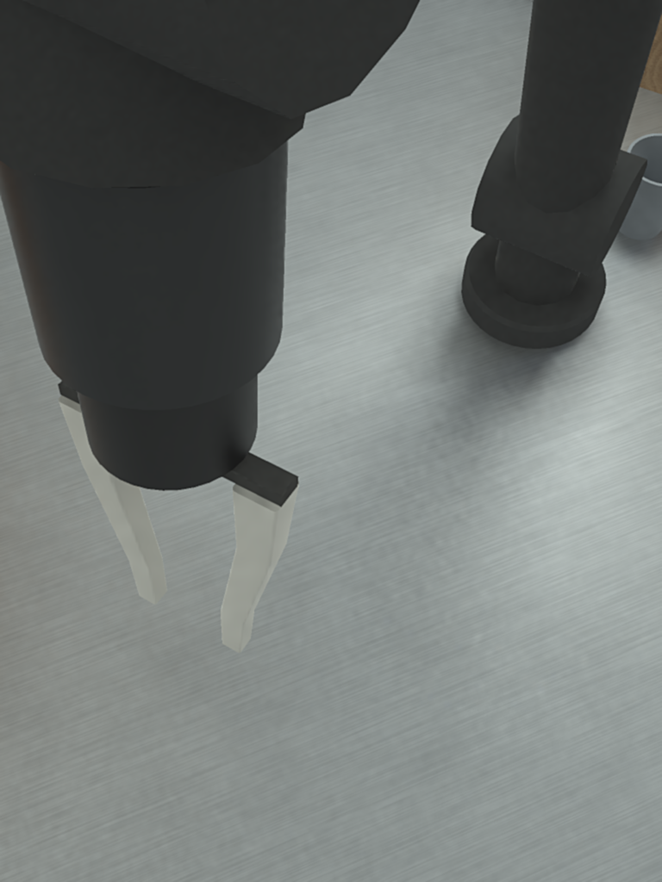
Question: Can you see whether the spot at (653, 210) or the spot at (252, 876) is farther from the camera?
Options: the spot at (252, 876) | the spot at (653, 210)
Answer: the spot at (653, 210)

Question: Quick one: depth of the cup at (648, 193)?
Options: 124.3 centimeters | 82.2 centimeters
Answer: 82.2 centimeters

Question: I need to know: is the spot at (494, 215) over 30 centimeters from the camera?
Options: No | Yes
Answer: Yes

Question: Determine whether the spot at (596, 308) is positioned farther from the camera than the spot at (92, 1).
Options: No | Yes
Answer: Yes

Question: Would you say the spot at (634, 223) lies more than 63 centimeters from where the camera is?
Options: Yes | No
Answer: Yes

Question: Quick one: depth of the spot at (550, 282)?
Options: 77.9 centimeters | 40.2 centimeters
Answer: 77.9 centimeters

